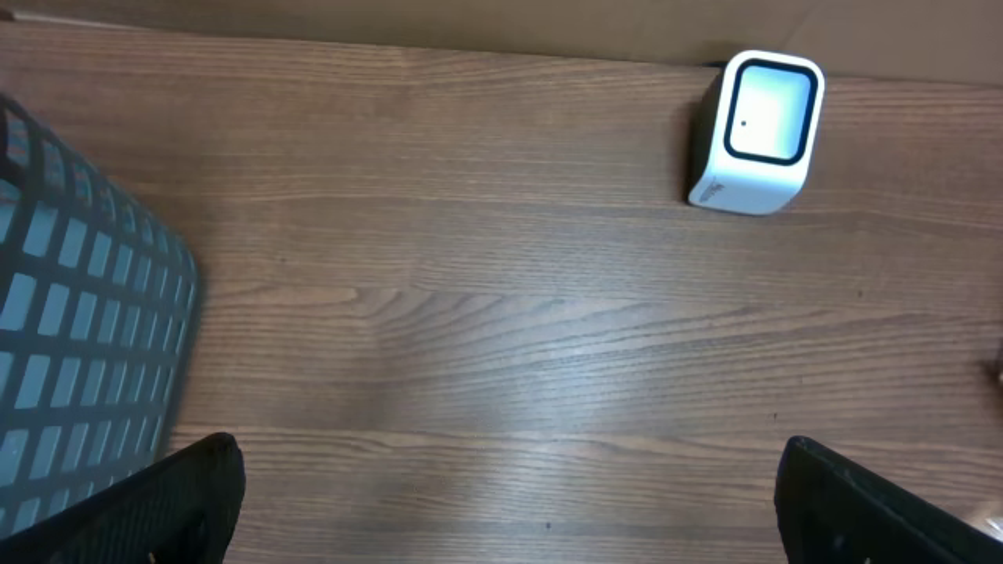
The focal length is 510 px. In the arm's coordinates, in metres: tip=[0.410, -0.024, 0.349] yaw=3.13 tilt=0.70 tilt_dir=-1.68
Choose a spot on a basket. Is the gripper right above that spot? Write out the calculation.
Basket: at (79, 361)
Spot straight below the gripper: (468, 420)
Error right in the picture ≈ -0.219 m
Error up in the picture ≈ 0.033 m
Picture right, in the arm's axes = (cos(yaw), sin(yaw)) = (cos(3.13), sin(3.13)) = (-1.000, 0.012)
Picture up, in the arm's axes = (-sin(yaw), cos(yaw)) = (-0.012, -1.000)
Move = error right * picture right + error up * picture up = -0.219 * (-1.000, 0.012) + 0.033 * (-0.012, -1.000) = (0.219, -0.036) m
New position = tip + move = (0.410, -0.024) + (0.219, -0.036) = (0.629, -0.060) m
Distance to move = sqrt(0.219^2 + (-0.036)^2) = 0.222 m
Lined up (within 0.02 m)? 0.222 >= 0.02, so no
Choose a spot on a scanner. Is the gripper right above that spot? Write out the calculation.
Scanner: at (757, 133)
Spot straight below the gripper: (468, 420)
Error right in the picture ≈ 0.243 m
Error up in the picture ≈ 0.243 m
Picture right, in the arm's axes = (cos(yaw), sin(yaw)) = (cos(3.13), sin(3.13)) = (-1.000, 0.012)
Picture up, in the arm's axes = (-sin(yaw), cos(yaw)) = (-0.012, -1.000)
Move = error right * picture right + error up * picture up = 0.243 * (-1.000, 0.012) + 0.243 * (-0.012, -1.000) = (-0.246, -0.240) m
New position = tip + move = (0.410, -0.024) + (-0.246, -0.240) = (0.164, -0.264) m
Distance to move = sqrt((-0.246)^2 + (-0.240)^2) = 0.344 m
Lined up (within 0.02 m)? 0.344 >= 0.02, so no
